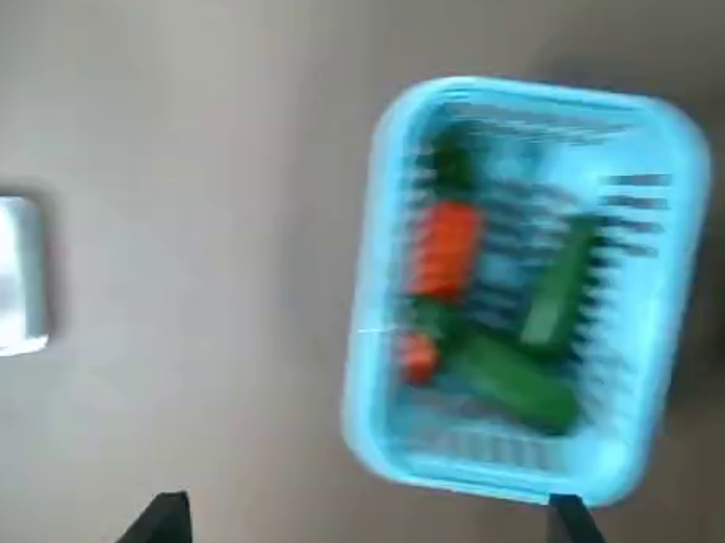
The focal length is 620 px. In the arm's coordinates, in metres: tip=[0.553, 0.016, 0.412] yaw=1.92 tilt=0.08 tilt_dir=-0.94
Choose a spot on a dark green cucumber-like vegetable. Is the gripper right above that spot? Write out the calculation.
Dark green cucumber-like vegetable: at (543, 334)
Where the gripper would land: (431, 291)
Error right in the image ≈ 0.094 m
Error up in the image ≈ -0.035 m
Image right, in the arm's axes = (cos(yaw), sin(yaw)) = (cos(1.92), sin(1.92)) = (-0.342, 0.940)
Image up, in the arm's axes = (-sin(yaw), cos(yaw)) = (-0.940, -0.342)
Move = error right × image right + error up × image up = 0.094 × (-0.342, 0.940) + (-0.035) × (-0.940, -0.342) = (0.001, 0.100) m
Target = tip + move = (0.553, 0.016) + (0.001, 0.100) = (0.554, 0.116) m
Length of the move = √(0.001² + 0.100²) = 0.100 m
Lined up (within 0.02 m)? 0.100 ≥ 0.02, so no
